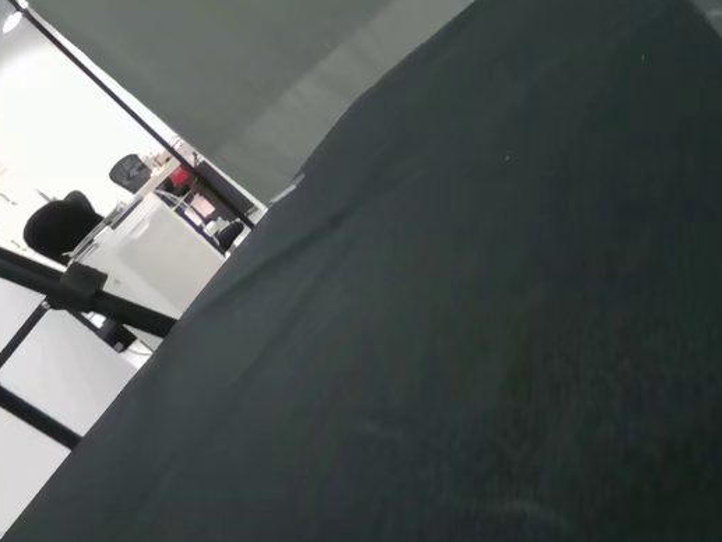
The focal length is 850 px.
1. Please report the distance between the lens and the surface at (707, 104). A rough figure will do. Answer in a sentence.
The depth is 0.26 m.
2. Depth estimate for the surface at (405, 292), please. A rough figure will do. Answer in a sentence.
Its depth is about 0.33 m.
3. Looking at this photo, would you say the surface at (373, 120) is nearer to the camera than the surface at (617, 471)?
Nope.
